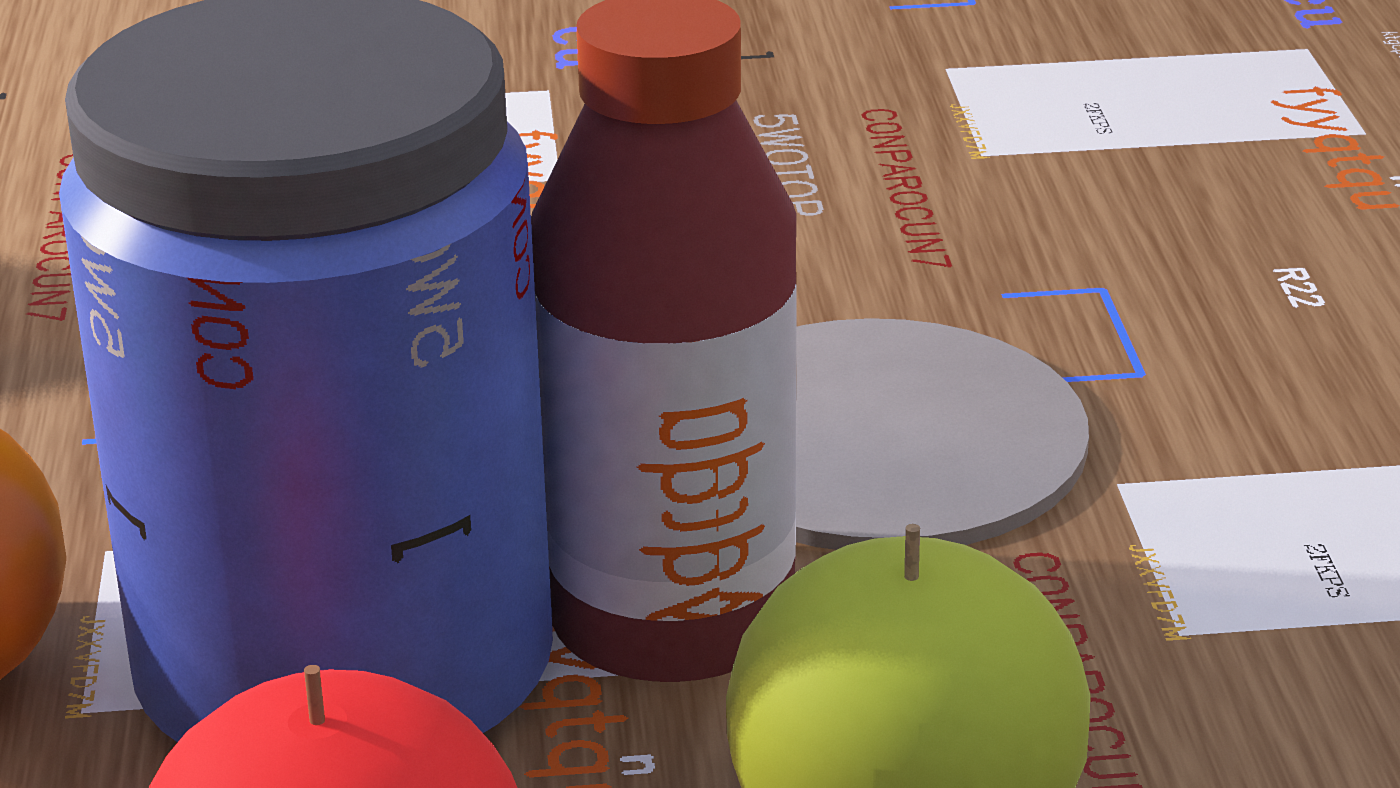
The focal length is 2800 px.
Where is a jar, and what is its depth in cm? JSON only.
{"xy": [312, 351], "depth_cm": 47.6}
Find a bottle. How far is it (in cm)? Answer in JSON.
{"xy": [665, 349], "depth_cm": 51.6}
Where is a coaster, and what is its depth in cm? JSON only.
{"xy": [927, 433], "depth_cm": 62.7}
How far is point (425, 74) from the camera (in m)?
0.491
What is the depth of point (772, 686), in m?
0.478
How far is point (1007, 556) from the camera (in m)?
0.592
